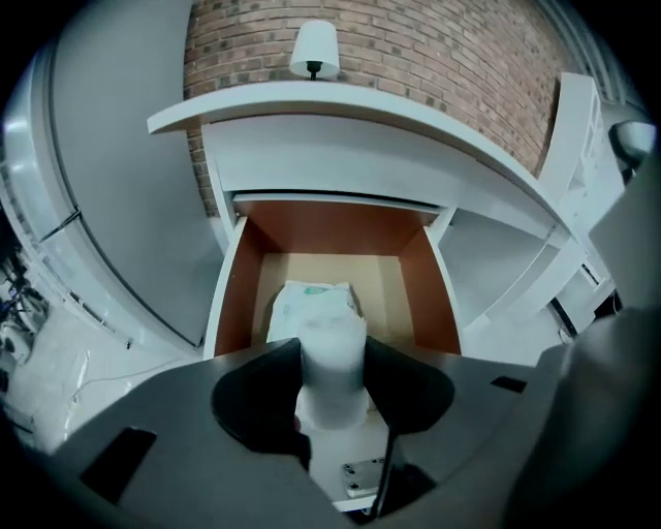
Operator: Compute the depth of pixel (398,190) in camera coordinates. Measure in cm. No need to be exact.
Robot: around 15cm
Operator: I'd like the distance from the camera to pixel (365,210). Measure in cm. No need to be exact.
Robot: around 17cm
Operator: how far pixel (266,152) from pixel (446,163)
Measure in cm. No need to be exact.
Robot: around 17cm
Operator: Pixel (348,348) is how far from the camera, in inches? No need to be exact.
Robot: around 3in
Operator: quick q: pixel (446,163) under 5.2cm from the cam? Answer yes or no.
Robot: no
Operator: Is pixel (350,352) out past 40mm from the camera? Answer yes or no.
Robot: yes
